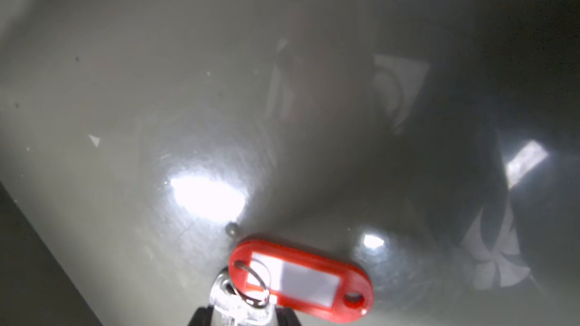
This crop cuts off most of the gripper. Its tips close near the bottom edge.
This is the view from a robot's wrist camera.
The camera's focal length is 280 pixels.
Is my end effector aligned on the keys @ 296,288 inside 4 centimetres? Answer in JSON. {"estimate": true}
